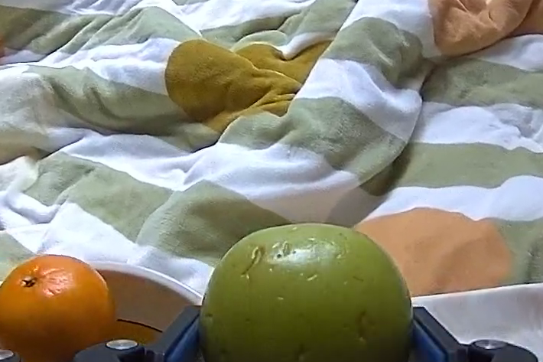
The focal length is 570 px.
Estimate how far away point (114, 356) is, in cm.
9.5
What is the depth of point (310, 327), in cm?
11.0
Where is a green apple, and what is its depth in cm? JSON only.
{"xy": [308, 308], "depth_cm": 11.1}
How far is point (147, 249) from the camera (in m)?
0.47
